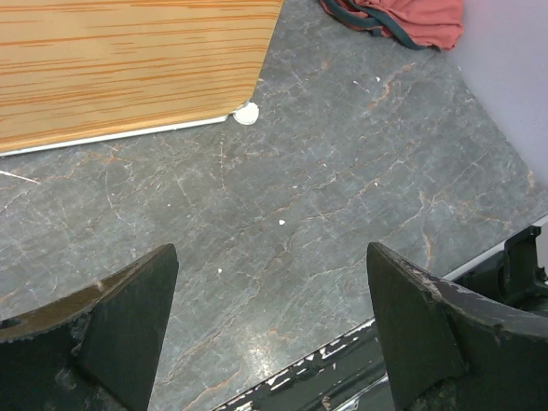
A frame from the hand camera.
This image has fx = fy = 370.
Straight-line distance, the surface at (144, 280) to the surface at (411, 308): 8.0 cm.
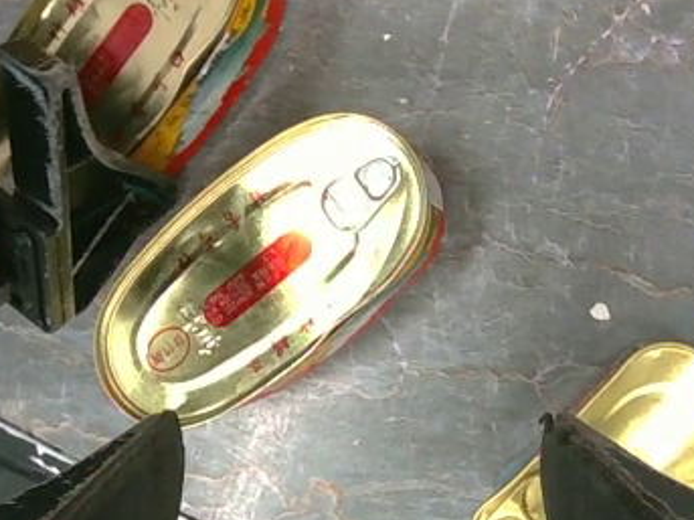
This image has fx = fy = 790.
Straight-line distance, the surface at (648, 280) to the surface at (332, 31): 15.8 cm.
